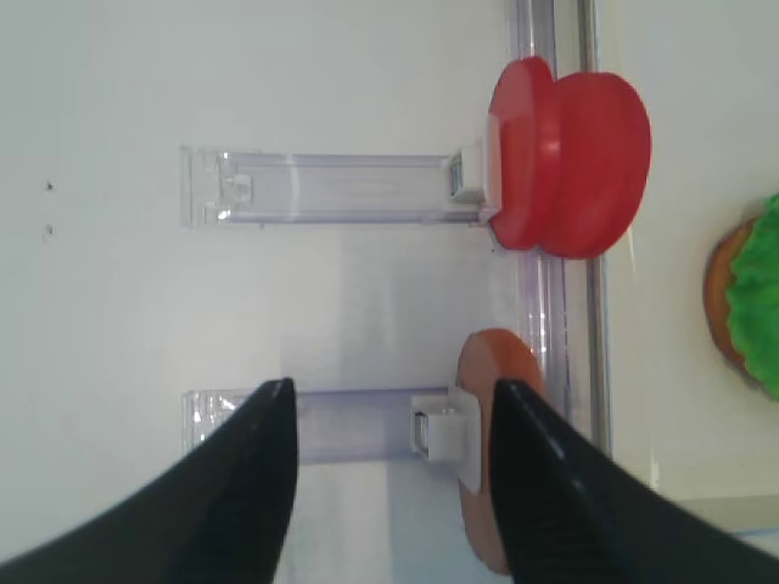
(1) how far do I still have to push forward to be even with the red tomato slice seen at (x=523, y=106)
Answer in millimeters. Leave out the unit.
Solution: 137
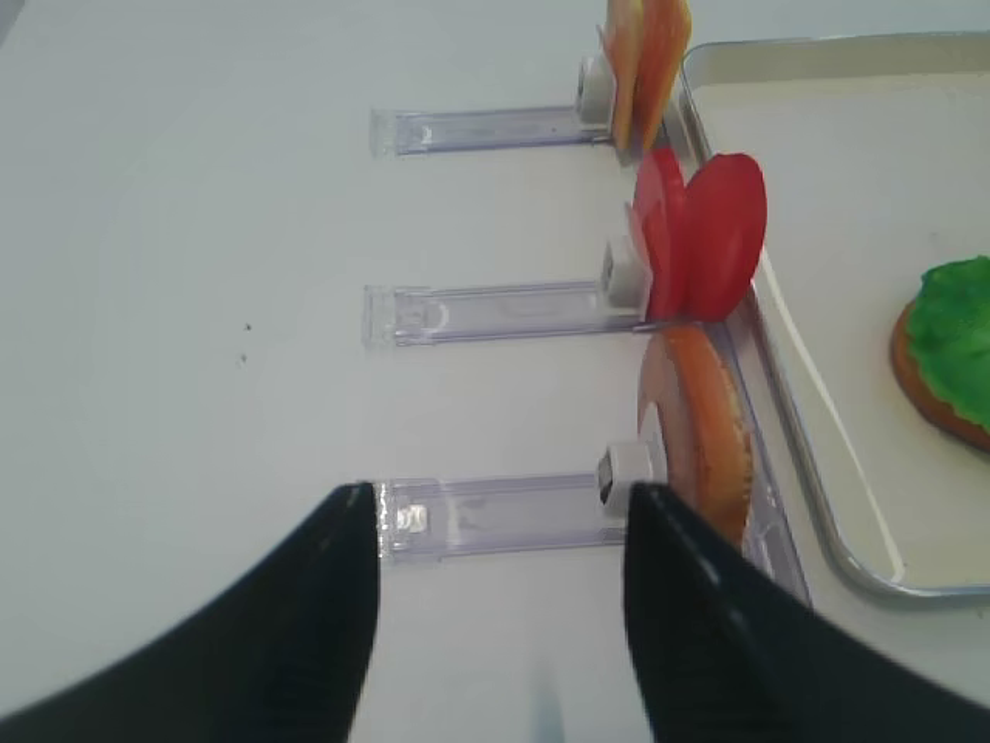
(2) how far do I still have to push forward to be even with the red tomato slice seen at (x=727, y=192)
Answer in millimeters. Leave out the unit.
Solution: 240
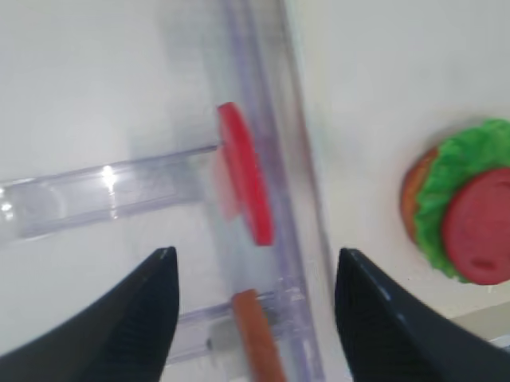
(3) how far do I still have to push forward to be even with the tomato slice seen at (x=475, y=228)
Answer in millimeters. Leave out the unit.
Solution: 128
